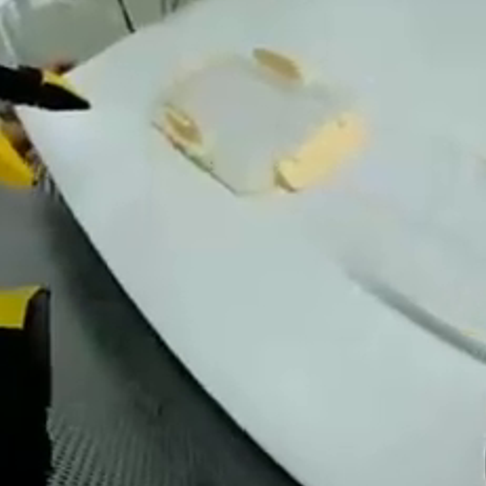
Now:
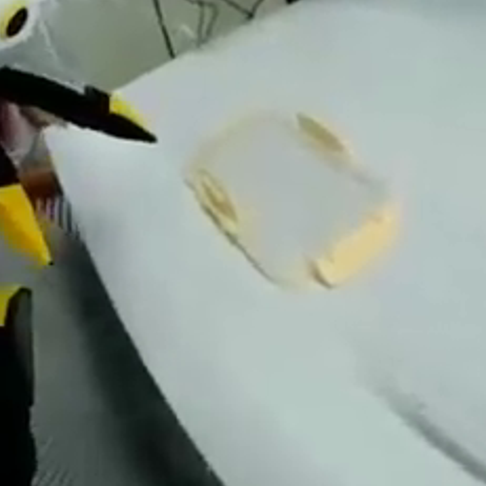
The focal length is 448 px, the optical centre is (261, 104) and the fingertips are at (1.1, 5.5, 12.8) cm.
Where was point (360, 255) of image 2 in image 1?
[324, 162]
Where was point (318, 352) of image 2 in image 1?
[288, 247]
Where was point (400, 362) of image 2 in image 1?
[371, 248]
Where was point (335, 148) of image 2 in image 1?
[294, 76]
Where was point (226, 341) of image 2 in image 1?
[197, 250]
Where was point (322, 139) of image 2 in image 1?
[281, 69]
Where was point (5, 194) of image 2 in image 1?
out of view
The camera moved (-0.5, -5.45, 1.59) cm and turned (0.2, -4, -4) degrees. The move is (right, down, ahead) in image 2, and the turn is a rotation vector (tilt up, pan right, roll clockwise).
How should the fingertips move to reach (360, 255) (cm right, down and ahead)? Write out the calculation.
In image 1: (324, 162)
Lens distortion: too large to triangulate
Depth ≈ 26.7 cm
Right of the camera ≈ 6.2 cm
Down from the camera ≈ 9.6 cm
From the fingertips = (right, down, depth) - fingertips = (6.2, 9.6, 26.7) - (1.1, 5.5, 12.8) = (5.1, 4.1, 13.9) cm
Would closing now pinch that exact spot? no
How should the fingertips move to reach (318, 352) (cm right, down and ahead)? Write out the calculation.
In image 1: (288, 247)
Lens distortion: too large to triangulate
Depth ≈ 21.7 cm
Right of the camera ≈ 3.1 cm
Down from the camera ≈ 13.6 cm
From the fingertips = (right, down, depth) - fingertips = (3.1, 13.6, 21.7) - (1.1, 5.5, 12.8) = (2.0, 8.1, 8.9) cm
Would closing now pinch that exact spot? no
